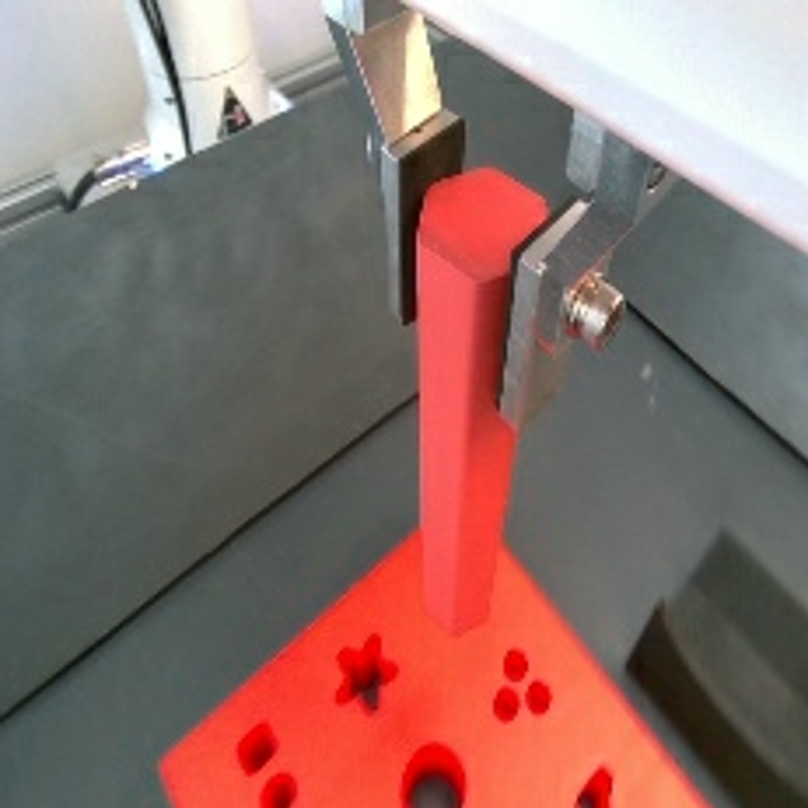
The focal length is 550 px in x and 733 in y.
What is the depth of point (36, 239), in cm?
36.5
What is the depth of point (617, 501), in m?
0.457
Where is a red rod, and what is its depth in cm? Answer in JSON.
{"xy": [456, 421], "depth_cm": 15.6}
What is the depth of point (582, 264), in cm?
11.3
